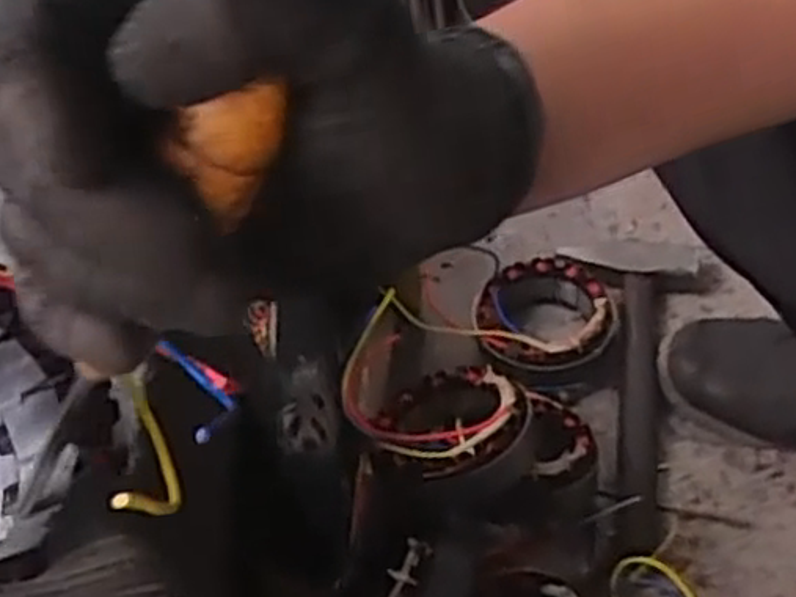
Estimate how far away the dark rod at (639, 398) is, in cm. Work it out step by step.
Opposite edges: (640, 274), (637, 555)
True span ≈ 22.9 cm
Span in pixels = sqrt((640 - 637)^2 + (555 - 274)^2) = 281 px
Focal length ≈ 1040 px
Distance = focal length * true span / span in pixels = 1040 * 22.9 / 281 = 84.8 cm
